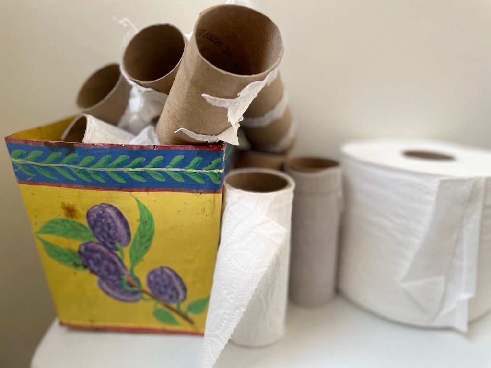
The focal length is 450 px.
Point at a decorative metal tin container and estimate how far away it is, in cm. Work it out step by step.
Pixel: (123, 228)
Edges: (17, 133), (205, 308)
Span in the image = √((205 - 17)² + (308 - 133)²) = 257 px
Physical span ≈ 14.2 cm
Distance from the camera = focal length · physical span / span in the image = 450 · 14.2 / 257 = 24.9 cm
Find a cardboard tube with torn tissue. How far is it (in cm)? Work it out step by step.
Pixel: (314, 229)
Edges: (312, 306), (315, 157)
Span in the image = √((315 - 312)² + (306 - 157)²) = 149 px
Physical span ≈ 10.1 cm
Distance from the camera = focal length · physical span / span in the image = 450 · 10.1 / 149 = 30.5 cm
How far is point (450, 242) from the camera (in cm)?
27.5
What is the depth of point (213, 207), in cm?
24.1
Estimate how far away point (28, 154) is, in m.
0.230
